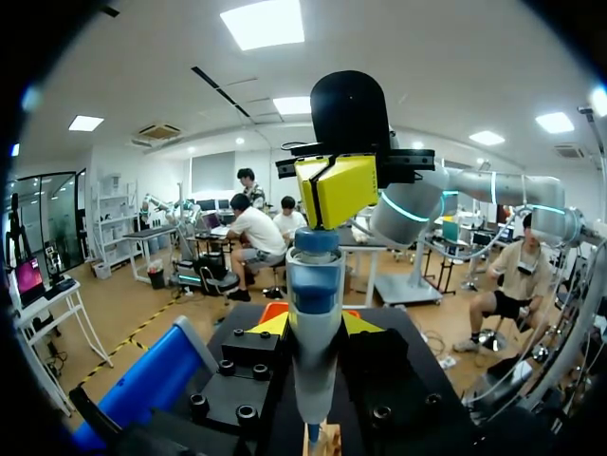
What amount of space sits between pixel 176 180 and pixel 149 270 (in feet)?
13.249

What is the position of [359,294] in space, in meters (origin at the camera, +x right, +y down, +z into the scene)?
(0.586, 0.718, 2.398)

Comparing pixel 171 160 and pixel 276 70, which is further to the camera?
pixel 171 160

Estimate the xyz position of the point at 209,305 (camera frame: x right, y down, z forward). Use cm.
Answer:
(-120.1, 78.7, 201.8)

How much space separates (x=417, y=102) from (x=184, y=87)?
10.203ft

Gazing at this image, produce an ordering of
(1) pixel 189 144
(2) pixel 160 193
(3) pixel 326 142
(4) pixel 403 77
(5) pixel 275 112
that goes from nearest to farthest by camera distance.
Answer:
1. (3) pixel 326 142
2. (4) pixel 403 77
3. (5) pixel 275 112
4. (1) pixel 189 144
5. (2) pixel 160 193

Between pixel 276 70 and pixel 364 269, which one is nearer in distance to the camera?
pixel 276 70

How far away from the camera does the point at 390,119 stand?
2.967 metres

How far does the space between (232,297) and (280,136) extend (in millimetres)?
3492

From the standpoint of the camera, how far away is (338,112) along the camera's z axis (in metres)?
0.146

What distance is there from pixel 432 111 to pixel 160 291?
4.806 m

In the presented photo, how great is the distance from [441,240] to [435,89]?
197.3 centimetres

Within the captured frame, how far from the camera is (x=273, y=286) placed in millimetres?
2615

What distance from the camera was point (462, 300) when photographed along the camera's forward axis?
202.8 centimetres

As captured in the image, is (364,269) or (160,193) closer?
(364,269)

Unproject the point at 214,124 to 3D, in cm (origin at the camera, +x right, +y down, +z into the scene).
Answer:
(-189.3, -216.9, 311.2)

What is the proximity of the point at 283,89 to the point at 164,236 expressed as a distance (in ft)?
14.777

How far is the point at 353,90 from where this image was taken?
13.4 centimetres

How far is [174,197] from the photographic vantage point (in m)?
4.857

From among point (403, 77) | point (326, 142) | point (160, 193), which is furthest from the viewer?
point (160, 193)

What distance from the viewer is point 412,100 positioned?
82.41 inches

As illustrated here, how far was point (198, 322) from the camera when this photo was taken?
1665 millimetres

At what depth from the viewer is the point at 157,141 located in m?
3.128
